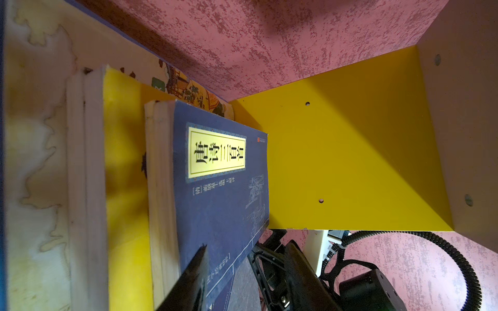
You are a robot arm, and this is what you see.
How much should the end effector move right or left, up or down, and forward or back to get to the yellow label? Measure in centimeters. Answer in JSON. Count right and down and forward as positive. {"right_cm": -2.3, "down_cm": -2.4, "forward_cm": 6.9}
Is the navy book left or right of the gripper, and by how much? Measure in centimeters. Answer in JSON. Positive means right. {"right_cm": -2.0}
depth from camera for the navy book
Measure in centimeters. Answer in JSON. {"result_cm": 14.6}
